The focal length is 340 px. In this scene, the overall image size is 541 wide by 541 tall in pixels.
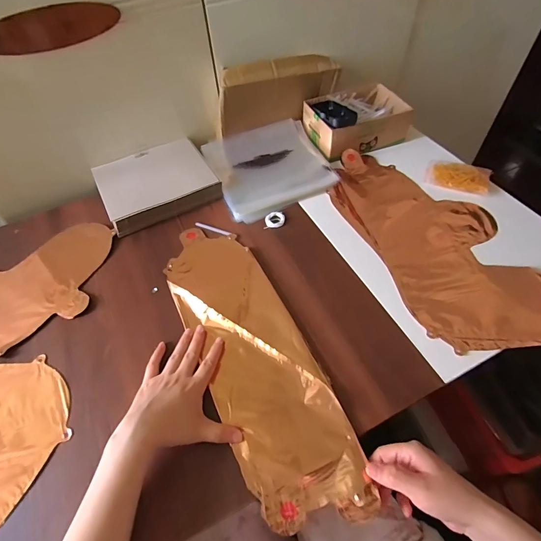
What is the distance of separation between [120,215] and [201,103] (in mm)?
480

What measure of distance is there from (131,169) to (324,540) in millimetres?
661

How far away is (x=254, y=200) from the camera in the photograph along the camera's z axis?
609 mm

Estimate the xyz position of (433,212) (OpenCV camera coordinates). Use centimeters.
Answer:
(28.1, -10.1, 57.3)

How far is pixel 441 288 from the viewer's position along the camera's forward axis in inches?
19.07

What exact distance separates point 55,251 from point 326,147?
1.711 feet

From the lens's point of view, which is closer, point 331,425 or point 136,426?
point 136,426

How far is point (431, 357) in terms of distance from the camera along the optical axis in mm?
429

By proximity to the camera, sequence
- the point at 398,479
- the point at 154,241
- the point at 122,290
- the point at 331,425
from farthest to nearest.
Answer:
the point at 154,241, the point at 122,290, the point at 331,425, the point at 398,479

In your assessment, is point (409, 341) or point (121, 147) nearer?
point (409, 341)

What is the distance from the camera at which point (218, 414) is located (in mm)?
396

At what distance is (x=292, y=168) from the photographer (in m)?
0.643

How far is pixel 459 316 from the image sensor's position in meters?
0.458

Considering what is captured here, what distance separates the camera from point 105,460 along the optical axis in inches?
13.03

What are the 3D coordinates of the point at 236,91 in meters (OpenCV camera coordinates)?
(-0.061, -0.322, 0.598)

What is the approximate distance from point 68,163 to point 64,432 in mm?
605

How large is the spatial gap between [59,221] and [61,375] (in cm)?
31.1

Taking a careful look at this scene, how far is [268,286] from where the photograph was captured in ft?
1.610

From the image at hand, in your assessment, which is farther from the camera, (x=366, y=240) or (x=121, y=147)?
(x=121, y=147)

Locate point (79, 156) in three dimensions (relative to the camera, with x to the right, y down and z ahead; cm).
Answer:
(-43.9, -26.4, 77.4)

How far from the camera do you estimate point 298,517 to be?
0.338 meters

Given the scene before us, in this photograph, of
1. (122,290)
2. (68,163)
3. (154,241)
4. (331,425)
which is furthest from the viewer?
(68,163)

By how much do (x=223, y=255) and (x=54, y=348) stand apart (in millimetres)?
265
